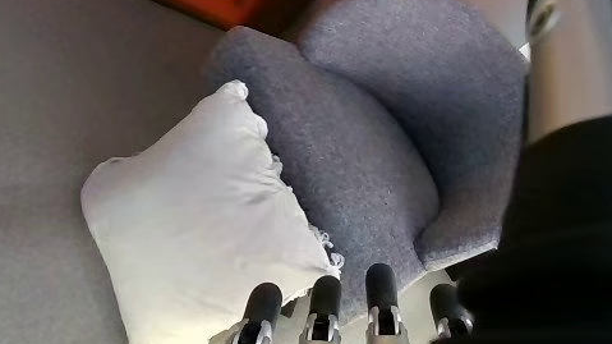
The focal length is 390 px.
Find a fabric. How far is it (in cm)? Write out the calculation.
Position in the image: (196, 223)
Opposite edges: (115, 291), (282, 184)
Size in the image = √((282 − 115)² + (291 − 184)²) = 198 px
Physical size ≈ 30.7 cm
Distance from the camera = focal length × physical size / size in the image = 390 × 30.7 / 198 = 60.5 cm
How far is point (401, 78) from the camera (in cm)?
104.5
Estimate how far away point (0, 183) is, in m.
0.614
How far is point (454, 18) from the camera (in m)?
0.994
